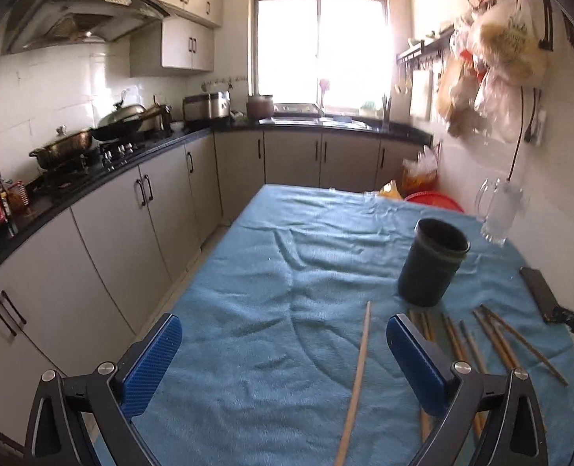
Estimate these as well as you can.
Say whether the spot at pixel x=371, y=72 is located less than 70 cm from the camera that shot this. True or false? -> False
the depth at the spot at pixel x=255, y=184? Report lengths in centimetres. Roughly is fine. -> 166
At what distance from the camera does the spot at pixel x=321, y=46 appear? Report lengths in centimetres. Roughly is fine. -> 158
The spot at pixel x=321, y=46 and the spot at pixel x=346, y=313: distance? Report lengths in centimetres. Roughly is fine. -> 212
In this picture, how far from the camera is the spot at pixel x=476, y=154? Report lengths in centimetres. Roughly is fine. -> 77
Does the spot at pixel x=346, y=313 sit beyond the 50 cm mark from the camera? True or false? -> False
